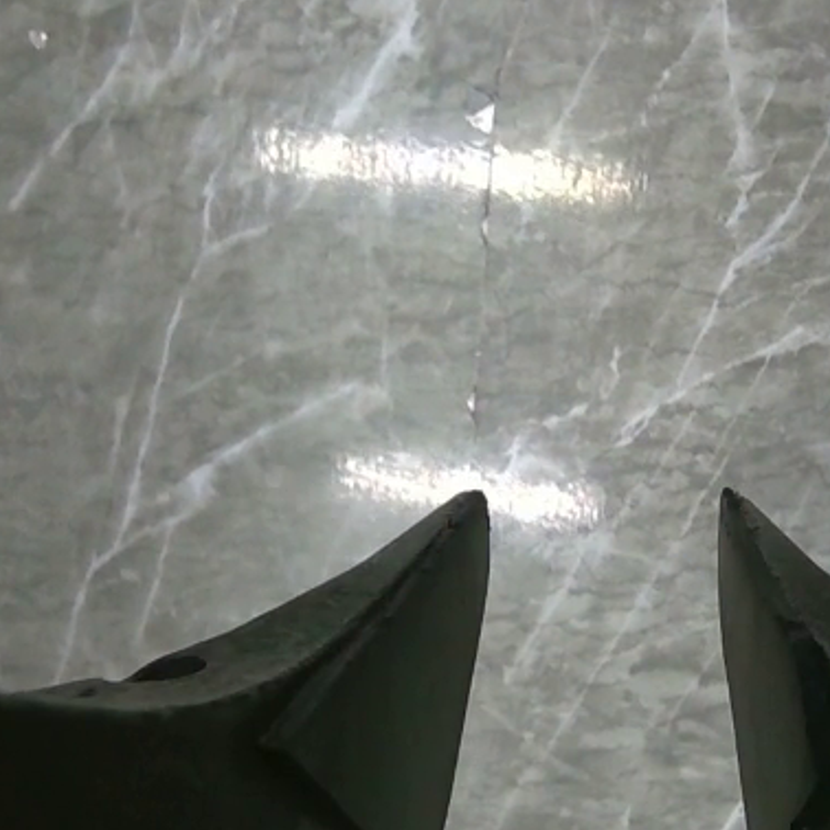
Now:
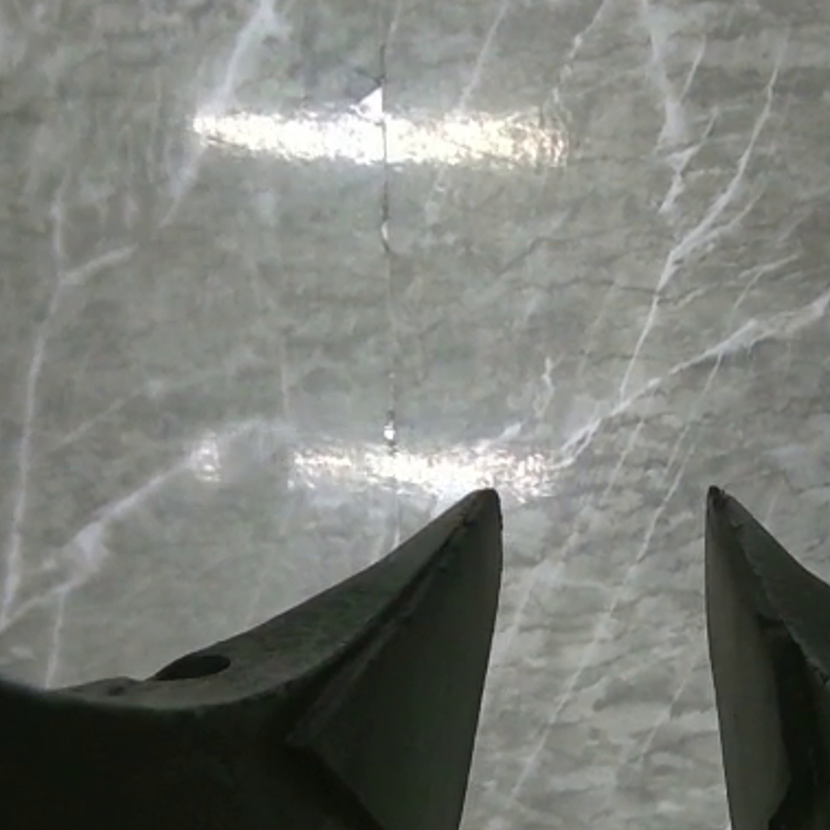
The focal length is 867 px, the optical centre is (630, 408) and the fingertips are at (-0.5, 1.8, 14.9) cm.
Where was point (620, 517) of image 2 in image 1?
[668, 495]
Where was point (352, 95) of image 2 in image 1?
[469, 108]
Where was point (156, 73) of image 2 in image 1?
[306, 80]
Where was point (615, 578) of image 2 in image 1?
[659, 552]
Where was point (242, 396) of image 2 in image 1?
[346, 361]
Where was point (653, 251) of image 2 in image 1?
[716, 260]
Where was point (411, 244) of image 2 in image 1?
[506, 239]
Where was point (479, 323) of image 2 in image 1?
[559, 313]
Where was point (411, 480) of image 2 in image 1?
[486, 447]
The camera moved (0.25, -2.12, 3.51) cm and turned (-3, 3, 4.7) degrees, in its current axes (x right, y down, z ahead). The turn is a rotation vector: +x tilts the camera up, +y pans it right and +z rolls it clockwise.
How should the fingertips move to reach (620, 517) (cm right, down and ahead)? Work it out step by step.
In image 1: (668, 495)
Lens distortion: small
Without the rotation = (668, 495) rotated by (3, -3, -4.7) degrees = (628, 448)
Disparity in y = 448 - 517 = -69 px
Pixels from centre = 448 - 408 = 40 px
Depth = (focal length · move down - pixels from centre · move ahead) / disparity = (867 · (-2.12) - 40 · 3.51) / (-69) = (-1838.04 - 140.4) / (-69) = -1978.44 / (-69) = 28.7 cm
Right of the camera = (x - centre x) · depth / focal length = (620 - 630) · 28.7 / 867 = -0.3 cm
Down from the camera = (y - centre y) · depth / focal length = (517 - 408) · 28.7 / 867 = 3.6 cm
From the fingertips = (right, down, depth) - fingertips = (-0.3, 3.6, 28.7) - (-0.5, 1.8, 14.9) = (0.2, 1.8, 13.8) cm
Would closing now pinch that exact spot? no
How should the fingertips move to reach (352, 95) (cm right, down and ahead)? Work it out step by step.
In image 1: (469, 108)
Lens distortion: small
Without the rotation = (469, 108) rotated by (3, -3, -4.7) degrees = (391, 69)
Disparity in x = 391 - 352 = 39 px
Pixels from centre = 391 - 630 = -239 px
Depth = (focal length · move right - pixels from centre · move ahead) / disparity = (867 · 0.25 - (-239) · 3.51) / 39 = (216.75 - (-838.89)) / 39 = 1055.64 / 39 = 27.1 cm
Right of the camera = (x - centre x) · depth / focal length = (352 - 630) · 27.1 / 867 = -8.7 cm
Down from the camera = (y - centre y) · depth / focal length = (95 - 408) · 27.1 / 867 = -9.8 cm
From the fingertips = (right, down, depth) - fingertips = (-8.7, -9.8, 27.1) - (-0.5, 1.8, 14.9) = (-8.2, -11.6, 12.2) cm
Would closing now pinch that exact spot? no
